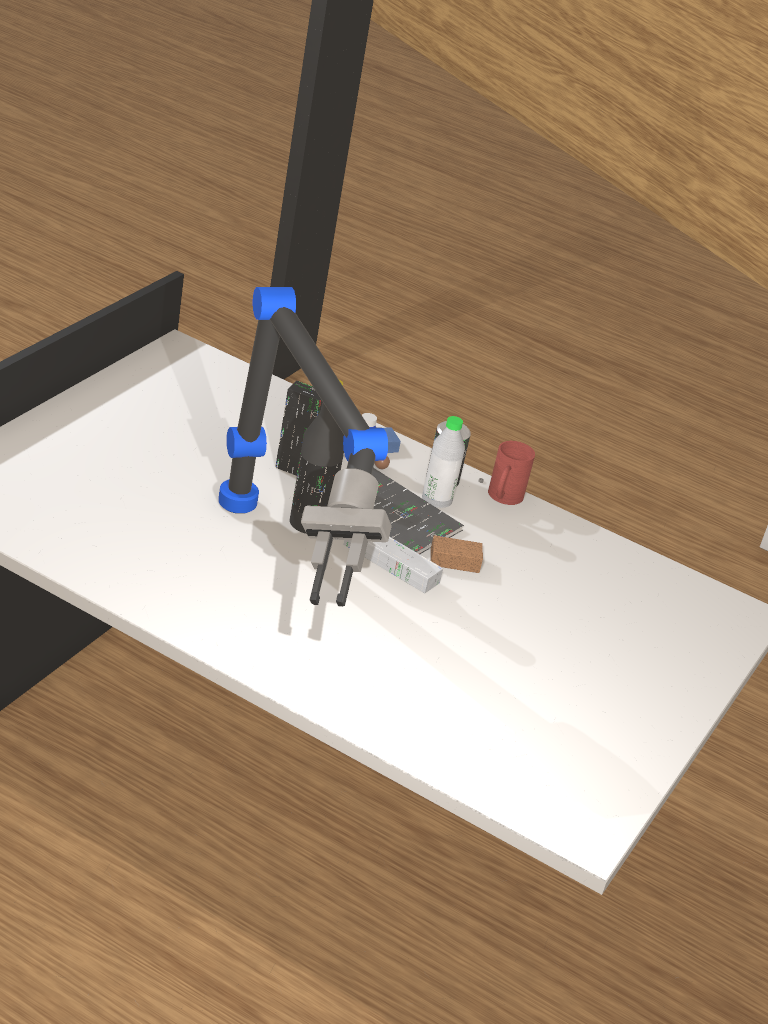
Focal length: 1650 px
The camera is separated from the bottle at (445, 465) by 3.10 m.
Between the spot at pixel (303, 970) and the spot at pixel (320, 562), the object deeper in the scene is the spot at pixel (303, 970).
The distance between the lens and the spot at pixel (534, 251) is 5.97 m.
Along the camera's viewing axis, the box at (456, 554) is 2.98 m out.
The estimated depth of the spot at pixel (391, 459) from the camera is 3.26 m.
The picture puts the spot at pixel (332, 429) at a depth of 2.90 m.
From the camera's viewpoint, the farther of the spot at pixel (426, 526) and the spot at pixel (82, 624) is the spot at pixel (82, 624).
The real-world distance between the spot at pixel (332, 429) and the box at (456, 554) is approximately 0.32 m.
